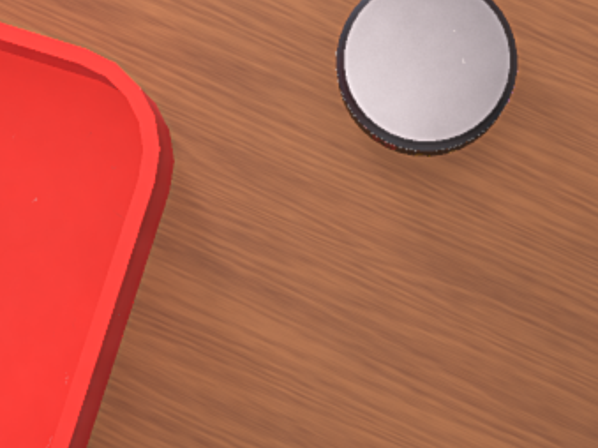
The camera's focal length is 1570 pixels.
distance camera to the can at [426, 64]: 73.2 centimetres
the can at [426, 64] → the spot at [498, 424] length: 17.5 centimetres
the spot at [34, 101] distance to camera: 77.2 centimetres
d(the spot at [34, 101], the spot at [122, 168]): 5.6 centimetres
